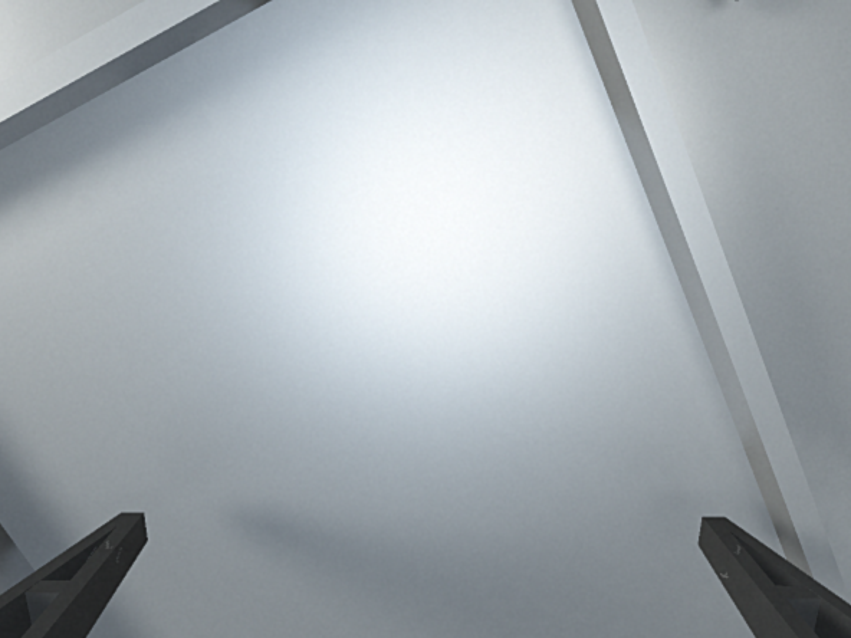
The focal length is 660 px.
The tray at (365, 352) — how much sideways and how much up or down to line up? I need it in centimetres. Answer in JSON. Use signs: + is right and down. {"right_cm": -1, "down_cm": -3}
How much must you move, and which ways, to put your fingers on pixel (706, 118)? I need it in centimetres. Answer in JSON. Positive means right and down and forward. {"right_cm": 5, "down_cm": -8, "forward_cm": 2}
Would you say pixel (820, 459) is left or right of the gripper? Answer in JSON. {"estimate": "right"}
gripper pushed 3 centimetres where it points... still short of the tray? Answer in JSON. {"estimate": false}
